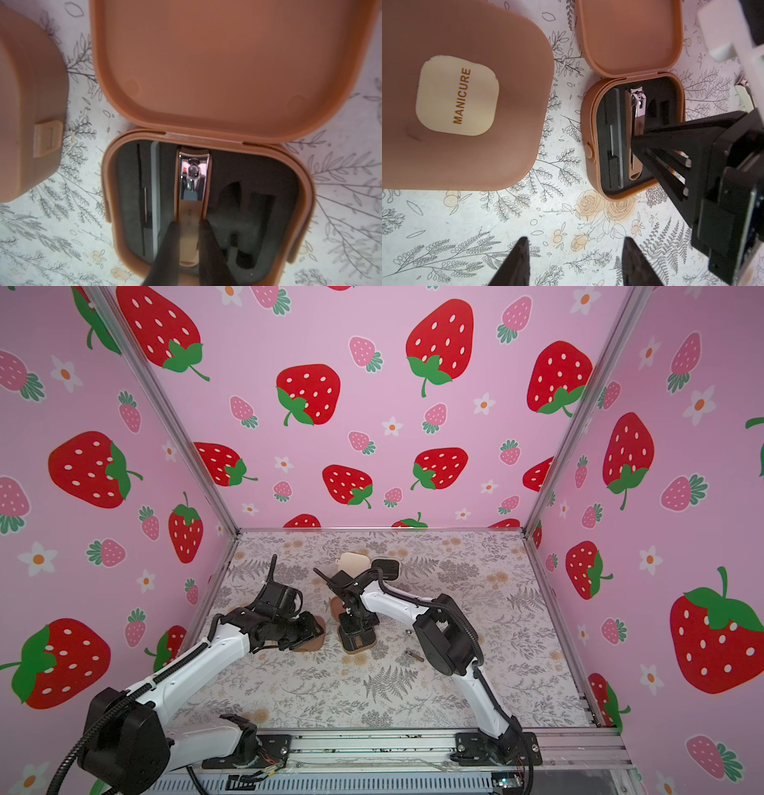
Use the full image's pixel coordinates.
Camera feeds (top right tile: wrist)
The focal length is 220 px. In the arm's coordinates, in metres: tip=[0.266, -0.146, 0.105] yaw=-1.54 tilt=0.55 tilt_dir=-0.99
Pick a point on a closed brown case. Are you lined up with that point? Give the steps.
Closed brown case: pixel (434, 80)
Spot straight below the gripper: (525, 167)
Offset right in the picture ≈ -0.051 m
Offset up in the picture ≈ 0.066 m
Picture right, in the arm's axes = (cos(yaw), sin(yaw)) = (cos(-1.54), sin(-1.54)) = (0.031, -1.000)
Picture up, in the arm's axes = (-sin(yaw), cos(yaw)) = (1.000, 0.031)
Move = offset right × picture right + offset up × picture up = -0.051 × (0.031, -1.000) + 0.066 × (1.000, 0.031) = (0.064, 0.053) m
New position = tip + move = (0.266, -0.146) + (0.064, 0.053) = (0.330, -0.093) m
Distance to move = √(0.064² + 0.053²) = 0.083 m
Lined up (within 0.02 m)? 0.083 ≥ 0.02, so no
